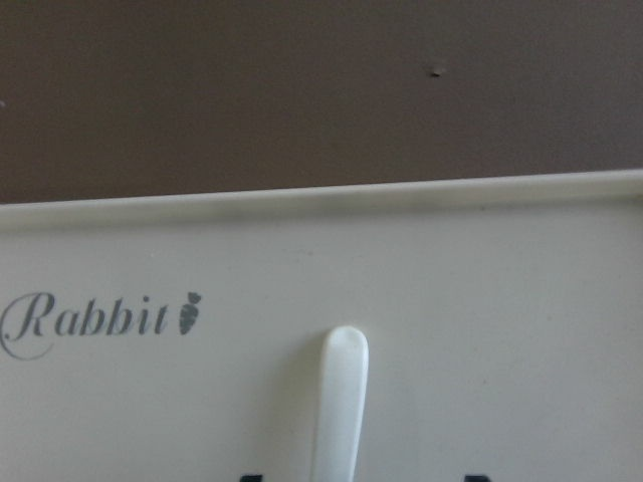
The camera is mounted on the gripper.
(1) In this picture, how far from the camera is pixel (x=612, y=341)? Reply in plain English.
Solution: Pixel (x=612, y=341) sits 16.4 centimetres from the camera.
(2) Please report the distance between the lens and pixel (x=533, y=127). Reply in plain English.
Solution: The z-distance from the camera to pixel (x=533, y=127) is 16.5 centimetres.
(3) Give the depth of pixel (x=618, y=281) relative to the camera. Reply in plain English.
Solution: The distance from the camera to pixel (x=618, y=281) comes out to 16.3 centimetres.
(4) How far does the camera sit from pixel (x=138, y=219)? Reply in plain English.
Solution: Pixel (x=138, y=219) is at a depth of 18.0 centimetres.
(5) Distance between pixel (x=335, y=267) and pixel (x=162, y=199) please
Reply in plain English.
Solution: The real-world distance between pixel (x=335, y=267) and pixel (x=162, y=199) is approximately 7.1 centimetres.
(6) Are the camera and pixel (x=233, y=367) separated by more than 8 centimetres? True or false?
Solution: True
